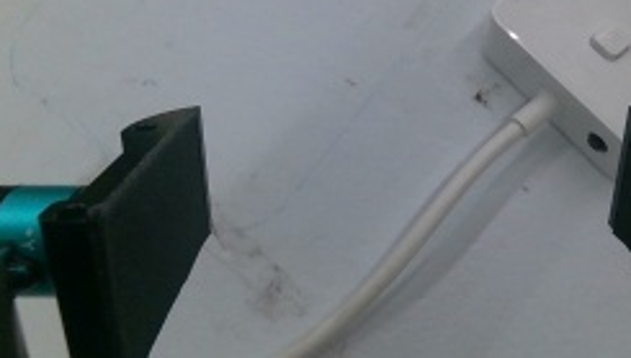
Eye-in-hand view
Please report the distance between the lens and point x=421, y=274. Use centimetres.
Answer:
21.8 cm
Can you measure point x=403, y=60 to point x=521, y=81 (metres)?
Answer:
0.053 m
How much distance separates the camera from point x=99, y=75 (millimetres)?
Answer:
274 mm
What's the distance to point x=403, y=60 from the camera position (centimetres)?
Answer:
24.8 cm
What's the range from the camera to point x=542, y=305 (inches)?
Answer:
8.1 in
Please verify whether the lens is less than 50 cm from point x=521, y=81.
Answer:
Yes
